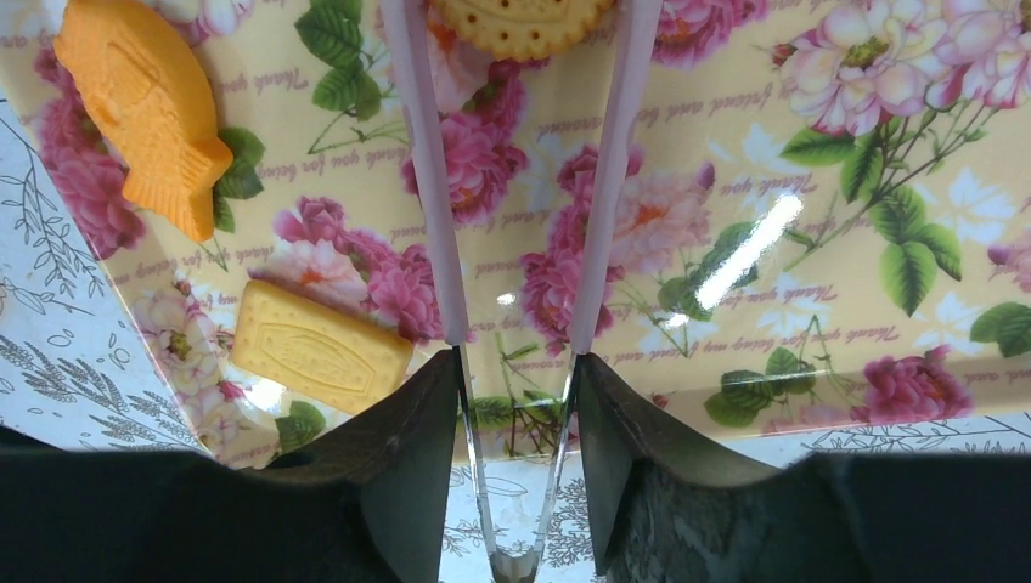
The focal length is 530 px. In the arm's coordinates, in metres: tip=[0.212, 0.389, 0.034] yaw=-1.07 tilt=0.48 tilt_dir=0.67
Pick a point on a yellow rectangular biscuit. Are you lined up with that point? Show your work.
Yellow rectangular biscuit: at (309, 346)
Spot straight below the gripper: (524, 326)
Gap right in the picture ≈ -0.069 m
Gap up in the picture ≈ -0.005 m
Picture right, in the arm's axes = (cos(yaw), sin(yaw)) = (cos(-1.07), sin(-1.07)) = (0.480, -0.877)
Picture up, in the arm's axes = (-sin(yaw), cos(yaw)) = (0.877, 0.480)
Move = gap right * picture right + gap up * picture up = -0.069 * (0.480, -0.877) + (-0.005) * (0.877, 0.480) = (-0.038, 0.058) m
Target = tip + move = (0.212, 0.389) + (-0.038, 0.058) = (0.174, 0.447) m
Distance to move = sqrt((-0.038)^2 + 0.058^2) = 0.069 m
Lined up (within 0.02 m)? 0.069 >= 0.02, so no
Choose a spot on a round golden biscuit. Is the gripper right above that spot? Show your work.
Round golden biscuit: at (520, 29)
Spot straight below the gripper: (524, 326)
Gap right in the picture ≈ 0.001 m
Gap up in the picture ≈ 0.085 m
Picture right, in the arm's axes = (cos(yaw), sin(yaw)) = (cos(-1.07), sin(-1.07)) = (0.480, -0.877)
Picture up, in the arm's axes = (-sin(yaw), cos(yaw)) = (0.877, 0.480)
Move = gap right * picture right + gap up * picture up = 0.001 * (0.480, -0.877) + 0.085 * (0.877, 0.480) = (0.075, 0.040) m
Target = tip + move = (0.212, 0.389) + (0.075, 0.040) = (0.287, 0.429) m
Distance to move = sqrt(0.075^2 + 0.040^2) = 0.085 m
Lined up (within 0.02 m)? 0.085 >= 0.02, so no
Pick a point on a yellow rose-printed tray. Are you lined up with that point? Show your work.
Yellow rose-printed tray: at (817, 304)
Spot straight below the gripper: (524, 326)
Gap right in the picture ≈ 0.090 m
Gap up in the picture ≈ 0.010 m
Picture right, in the arm's axes = (cos(yaw), sin(yaw)) = (cos(-1.07), sin(-1.07)) = (0.480, -0.877)
Picture up, in the arm's axes = (-sin(yaw), cos(yaw)) = (0.877, 0.480)
Move = gap right * picture right + gap up * picture up = 0.090 * (0.480, -0.877) + 0.010 * (0.877, 0.480) = (0.052, -0.074) m
Target = tip + move = (0.212, 0.389) + (0.052, -0.074) = (0.264, 0.315) m
Distance to move = sqrt(0.052^2 + (-0.074)^2) = 0.090 m
Lined up (within 0.02 m)? 0.090 >= 0.02, so no
